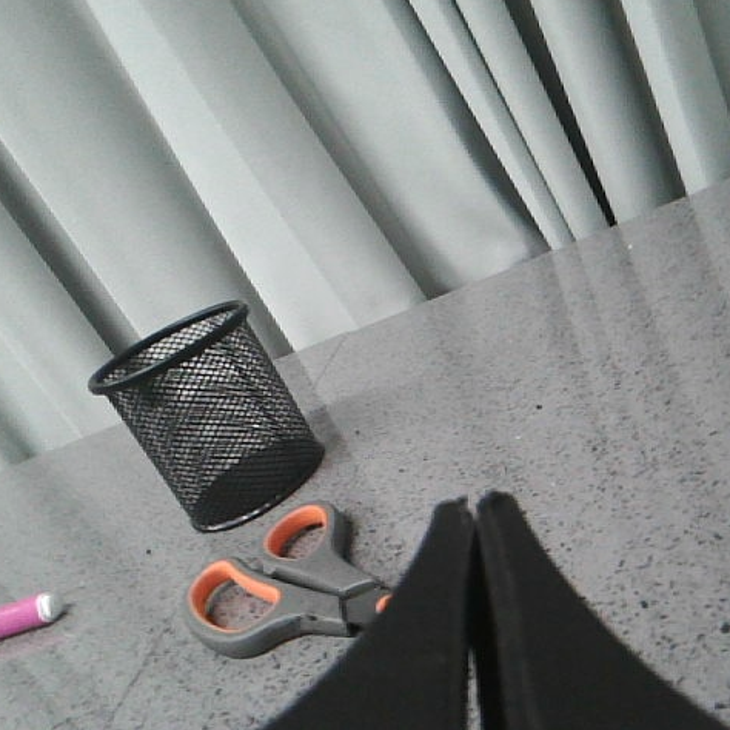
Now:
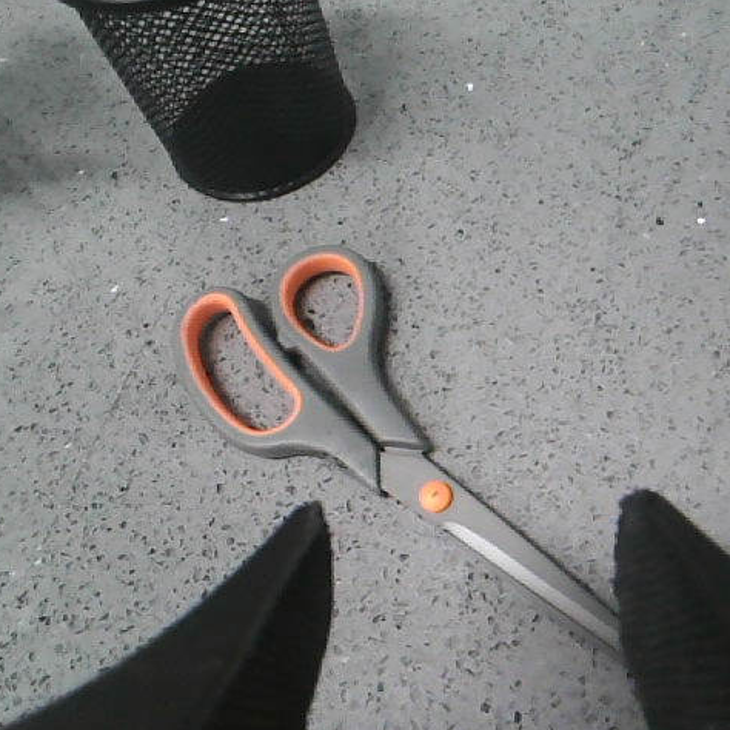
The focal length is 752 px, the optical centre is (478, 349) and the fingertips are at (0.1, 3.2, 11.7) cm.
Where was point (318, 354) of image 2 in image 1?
[292, 564]
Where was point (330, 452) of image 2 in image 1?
[303, 615]
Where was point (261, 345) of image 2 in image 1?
[248, 577]
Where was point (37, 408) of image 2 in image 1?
[73, 707]
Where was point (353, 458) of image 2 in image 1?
[321, 609]
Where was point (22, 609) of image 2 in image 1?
out of view
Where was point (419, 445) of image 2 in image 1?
[373, 582]
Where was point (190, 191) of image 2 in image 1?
[203, 535]
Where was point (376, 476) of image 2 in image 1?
[341, 615]
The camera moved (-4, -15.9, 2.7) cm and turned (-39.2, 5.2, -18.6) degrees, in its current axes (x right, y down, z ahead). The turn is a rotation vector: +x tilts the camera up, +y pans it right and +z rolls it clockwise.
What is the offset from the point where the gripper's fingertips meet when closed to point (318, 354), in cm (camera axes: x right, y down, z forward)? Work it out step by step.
Match in image 1: (292, 564)
Lens distortion: small
Corrected for the turn = (292, 564) rotated by (39.2, -5.2, 18.6) degrees = (225, -62)
Disparity in y = -62 − 354 = -416 px
Pixels from centre = -62 − 349 = -411 px
Depth = (focal length × move down − pixels from centre × move ahead) / disparity = (752 × (-15.9) − (-411) × 2.7) / (-416) = (-11956.8 − (-1109.7)) / (-416) = -10847.1 / (-416) = 26.1 cm
Right of the camera = (x − centre x) × depth / focal length = (318 − 478) × 26.1 / 752 = -5.6 cm
Down from the camera = (y − centre y) × depth / focal length = (354 − 349) × 26.1 / 752 = 0.2 cm
From the fingertips = (right, down, depth) − fingertips = (-5.6, 0.2, 26.1) − (0.1, 3.2, 11.7) = (-5.7, -3.0, 14.4) cm
Between the fingers? no
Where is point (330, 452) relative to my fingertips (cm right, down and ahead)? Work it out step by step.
Match in image 1: (303, 615)
Lens distortion: small
Corrected for the turn = (303, 615) rotated by (39.2, -5.2, 18.6) degrees = (230, 0)
Disparity in y = 0 − 452 = -452 px
Pixels from centre = 0 − 349 = -349 px
Depth = (focal length × move down − pixels from centre × move ahead) / disparity = (752 × (-15.9) − (-349) × 2.7) / (-452) = (-11956.8 − (-942.3)) / (-452) = -11014.5 / (-452) = 24.4 cm
Right of the camera = (x − centre x) × depth / focal length = (330 − 478) × 24.4 / 752 = -4.8 cm
Down from the camera = (y − centre y) × depth / focal length = (452 − 349) × 24.4 / 752 = 3.3 cm
From the fingertips = (right, down, depth) − fingertips = (-4.8, 3.3, 24.4) − (0.1, 3.2, 11.7) = (-4.9, 0.1, 12.7) cm
Between the fingers? no
